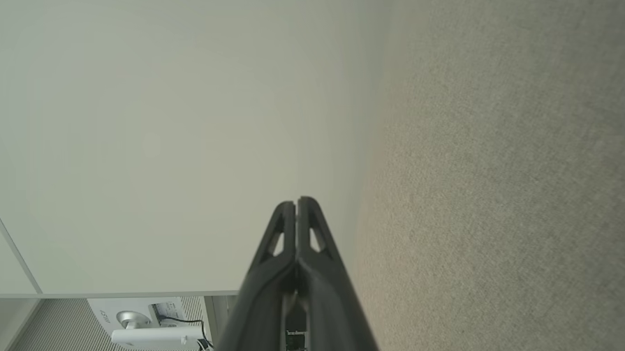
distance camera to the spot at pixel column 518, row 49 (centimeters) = 18.3
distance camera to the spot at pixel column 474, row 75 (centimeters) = 22.0
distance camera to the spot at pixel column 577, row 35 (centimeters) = 15.0
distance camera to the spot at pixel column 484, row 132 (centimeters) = 21.3
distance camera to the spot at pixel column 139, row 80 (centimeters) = 65.8
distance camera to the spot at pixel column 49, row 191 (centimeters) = 77.9
